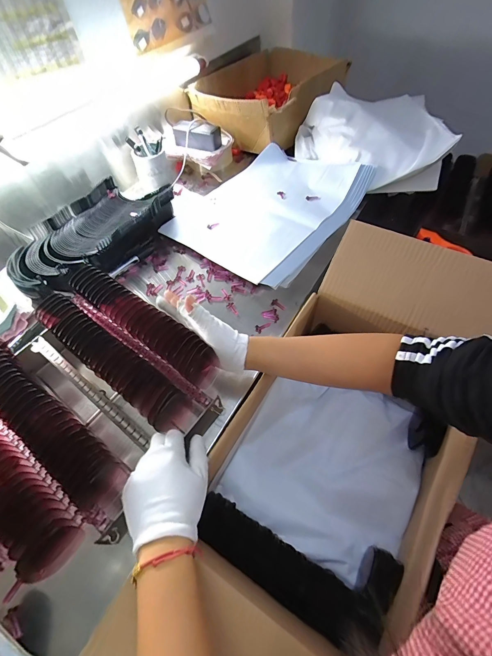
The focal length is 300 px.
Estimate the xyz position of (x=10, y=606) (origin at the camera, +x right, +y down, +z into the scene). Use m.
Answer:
(-0.269, 0.318, 0.339)

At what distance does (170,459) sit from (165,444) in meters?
0.02

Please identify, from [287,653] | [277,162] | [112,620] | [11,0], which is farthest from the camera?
[277,162]

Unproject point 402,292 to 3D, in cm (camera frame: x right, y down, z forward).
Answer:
(27.2, -6.2, 51.9)

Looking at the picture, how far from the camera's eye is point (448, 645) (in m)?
0.20

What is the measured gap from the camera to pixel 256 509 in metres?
0.44

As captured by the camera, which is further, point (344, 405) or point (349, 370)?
point (344, 405)

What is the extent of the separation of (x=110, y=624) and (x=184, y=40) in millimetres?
1180

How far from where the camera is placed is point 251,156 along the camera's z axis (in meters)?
0.89

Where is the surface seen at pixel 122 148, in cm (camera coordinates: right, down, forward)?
(-33.5, -48.7, 80.6)

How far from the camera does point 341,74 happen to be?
38.70 inches

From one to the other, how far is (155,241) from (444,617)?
2.426ft

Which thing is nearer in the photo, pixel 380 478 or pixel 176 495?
pixel 176 495

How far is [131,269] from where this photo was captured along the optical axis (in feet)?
2.13

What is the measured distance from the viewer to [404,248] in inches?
19.25

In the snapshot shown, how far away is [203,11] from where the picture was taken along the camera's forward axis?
2.564 ft

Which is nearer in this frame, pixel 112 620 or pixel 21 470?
pixel 112 620

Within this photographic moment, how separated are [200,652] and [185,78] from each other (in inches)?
44.64

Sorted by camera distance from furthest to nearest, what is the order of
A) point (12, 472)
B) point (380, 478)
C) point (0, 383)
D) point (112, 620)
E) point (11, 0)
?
point (11, 0) → point (380, 478) → point (0, 383) → point (12, 472) → point (112, 620)

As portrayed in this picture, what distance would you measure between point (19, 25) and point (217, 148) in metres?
0.46

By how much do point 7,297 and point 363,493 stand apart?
713 millimetres

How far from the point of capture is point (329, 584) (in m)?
0.37

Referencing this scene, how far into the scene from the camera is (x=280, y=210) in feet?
2.37
